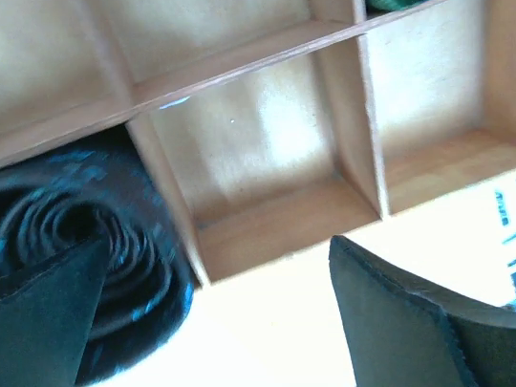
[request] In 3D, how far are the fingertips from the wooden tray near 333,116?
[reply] 9.2 centimeters
